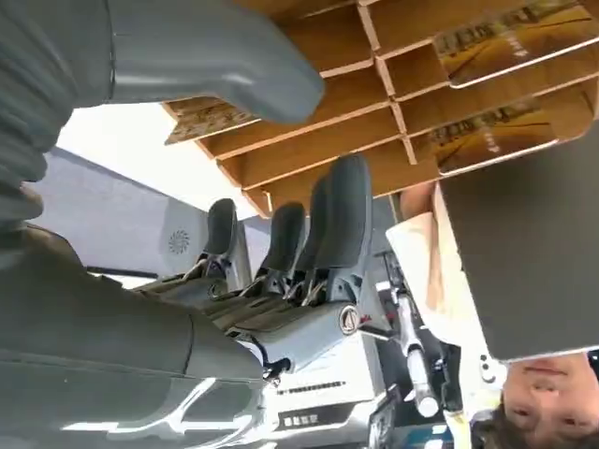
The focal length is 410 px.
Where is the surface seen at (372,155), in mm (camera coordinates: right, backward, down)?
(48, -260, -44)

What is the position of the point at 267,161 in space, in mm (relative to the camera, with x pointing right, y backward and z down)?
(-20, -255, -39)

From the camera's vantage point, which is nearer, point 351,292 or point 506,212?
point 351,292

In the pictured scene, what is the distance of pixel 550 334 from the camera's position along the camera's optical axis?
0.697ft

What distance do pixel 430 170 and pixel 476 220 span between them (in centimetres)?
4.8

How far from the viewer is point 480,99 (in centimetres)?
21.5

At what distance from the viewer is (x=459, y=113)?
0.711ft

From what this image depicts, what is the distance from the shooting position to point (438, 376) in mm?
1995

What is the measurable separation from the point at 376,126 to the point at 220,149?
0.09m

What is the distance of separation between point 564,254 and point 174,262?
143.5cm

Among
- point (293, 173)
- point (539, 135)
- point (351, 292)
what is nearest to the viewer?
point (351, 292)

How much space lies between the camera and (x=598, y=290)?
0.700 feet

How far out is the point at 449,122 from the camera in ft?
0.72

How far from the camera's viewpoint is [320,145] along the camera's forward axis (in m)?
0.24

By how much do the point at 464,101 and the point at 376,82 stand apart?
0.164 ft

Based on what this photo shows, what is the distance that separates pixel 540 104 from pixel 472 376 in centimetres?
195.7

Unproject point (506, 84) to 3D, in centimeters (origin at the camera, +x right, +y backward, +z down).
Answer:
(11.1, -21.1, -7.5)

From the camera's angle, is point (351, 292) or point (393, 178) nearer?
point (351, 292)

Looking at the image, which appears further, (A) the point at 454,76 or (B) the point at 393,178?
(B) the point at 393,178

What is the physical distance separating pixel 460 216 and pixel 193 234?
1386 millimetres

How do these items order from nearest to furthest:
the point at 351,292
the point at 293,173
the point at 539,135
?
1. the point at 351,292
2. the point at 539,135
3. the point at 293,173

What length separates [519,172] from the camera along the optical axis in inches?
10.22

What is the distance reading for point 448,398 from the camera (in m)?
1.94
